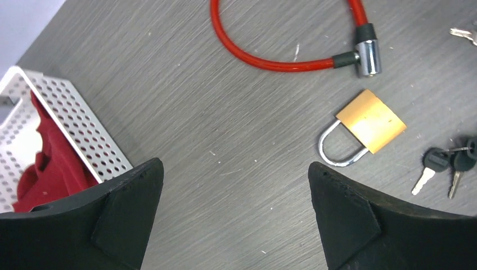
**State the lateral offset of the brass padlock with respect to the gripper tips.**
6.4 inches to the right

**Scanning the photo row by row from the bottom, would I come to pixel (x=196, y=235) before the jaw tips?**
yes

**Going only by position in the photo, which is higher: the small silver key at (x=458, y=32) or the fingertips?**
the small silver key at (x=458, y=32)

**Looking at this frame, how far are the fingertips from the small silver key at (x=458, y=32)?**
12.5 inches

